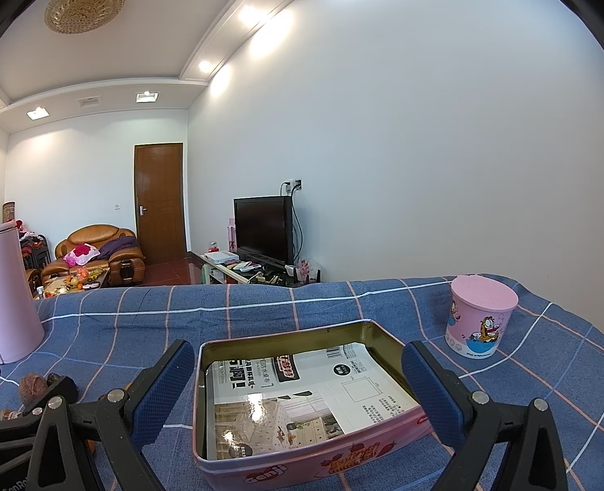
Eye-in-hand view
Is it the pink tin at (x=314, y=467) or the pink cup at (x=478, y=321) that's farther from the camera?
The pink cup

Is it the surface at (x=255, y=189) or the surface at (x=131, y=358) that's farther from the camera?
The surface at (x=255, y=189)

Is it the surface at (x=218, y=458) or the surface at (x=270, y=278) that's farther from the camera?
The surface at (x=270, y=278)

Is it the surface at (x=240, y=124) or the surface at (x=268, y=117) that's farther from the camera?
The surface at (x=240, y=124)

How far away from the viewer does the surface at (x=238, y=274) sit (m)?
Roughly 1.74 meters

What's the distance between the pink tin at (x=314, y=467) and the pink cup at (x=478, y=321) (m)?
Roughly 0.25 meters

